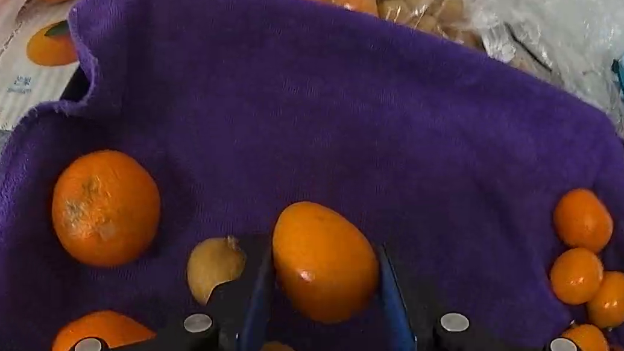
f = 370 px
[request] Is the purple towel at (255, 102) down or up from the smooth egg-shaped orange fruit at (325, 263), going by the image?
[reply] Up
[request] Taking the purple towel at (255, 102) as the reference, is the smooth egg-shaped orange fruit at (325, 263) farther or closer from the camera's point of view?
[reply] Closer
